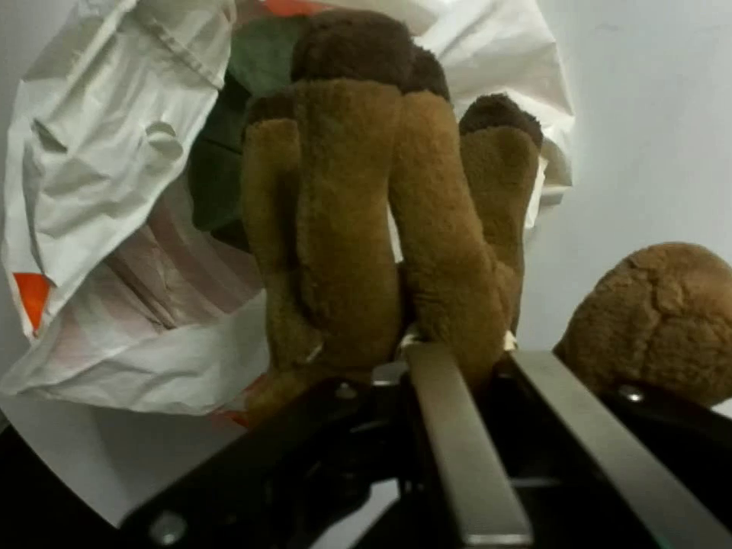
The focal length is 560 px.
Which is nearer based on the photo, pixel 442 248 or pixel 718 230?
pixel 442 248

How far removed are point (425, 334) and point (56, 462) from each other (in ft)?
2.445

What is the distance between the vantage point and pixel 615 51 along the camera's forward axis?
0.335 m

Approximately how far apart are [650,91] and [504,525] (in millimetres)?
341

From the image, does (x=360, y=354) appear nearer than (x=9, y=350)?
Yes

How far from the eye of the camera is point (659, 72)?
0.336 meters

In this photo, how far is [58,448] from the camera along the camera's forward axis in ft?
2.260

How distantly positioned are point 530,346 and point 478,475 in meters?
0.389

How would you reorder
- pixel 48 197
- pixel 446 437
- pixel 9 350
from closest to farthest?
pixel 446 437, pixel 48 197, pixel 9 350

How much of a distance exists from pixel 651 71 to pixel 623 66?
0.053ft

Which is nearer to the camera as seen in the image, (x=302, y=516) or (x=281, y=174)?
(x=302, y=516)

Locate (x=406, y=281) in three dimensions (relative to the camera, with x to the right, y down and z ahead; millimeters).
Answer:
(9, 2, 131)

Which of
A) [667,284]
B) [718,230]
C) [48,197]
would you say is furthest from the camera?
[718,230]

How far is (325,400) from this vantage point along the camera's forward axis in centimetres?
11.4

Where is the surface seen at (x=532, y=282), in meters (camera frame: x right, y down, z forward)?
(0.125, 0.006, 0.426)

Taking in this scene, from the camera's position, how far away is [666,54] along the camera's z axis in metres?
0.331

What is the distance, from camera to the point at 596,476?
0.091 metres

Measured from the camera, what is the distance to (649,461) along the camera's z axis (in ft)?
0.304

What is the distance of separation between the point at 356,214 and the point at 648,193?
0.320 meters

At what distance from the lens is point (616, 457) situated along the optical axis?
0.307 feet

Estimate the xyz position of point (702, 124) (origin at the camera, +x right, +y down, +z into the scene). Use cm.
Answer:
(20.4, -9.1, 34.7)

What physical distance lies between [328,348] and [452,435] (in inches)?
1.76

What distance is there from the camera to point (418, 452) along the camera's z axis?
0.095 m
